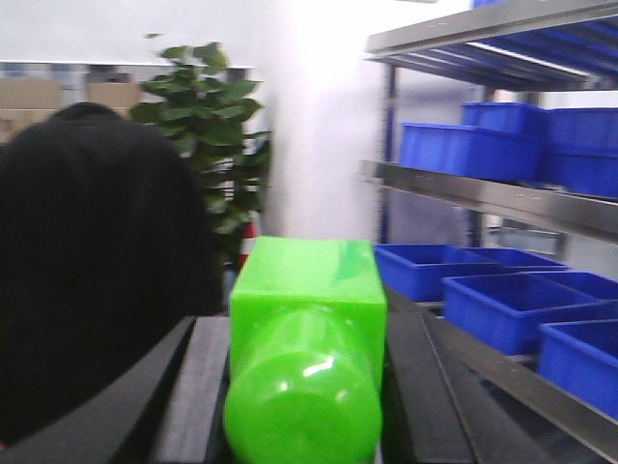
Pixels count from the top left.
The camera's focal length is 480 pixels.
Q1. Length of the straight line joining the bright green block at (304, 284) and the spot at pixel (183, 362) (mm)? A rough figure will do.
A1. 28 mm

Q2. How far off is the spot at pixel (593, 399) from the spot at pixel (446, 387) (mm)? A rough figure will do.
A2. 1529 mm

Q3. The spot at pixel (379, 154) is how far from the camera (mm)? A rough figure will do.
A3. 2202 mm

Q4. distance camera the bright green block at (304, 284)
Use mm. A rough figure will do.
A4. 91 mm

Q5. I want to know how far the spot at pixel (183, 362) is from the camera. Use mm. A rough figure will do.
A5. 94 mm

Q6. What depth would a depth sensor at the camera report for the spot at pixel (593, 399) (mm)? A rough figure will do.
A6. 1303 mm

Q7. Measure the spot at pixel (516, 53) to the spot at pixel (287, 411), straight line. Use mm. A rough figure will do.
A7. 1863 mm

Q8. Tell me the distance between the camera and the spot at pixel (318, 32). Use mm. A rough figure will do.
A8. 2062 mm

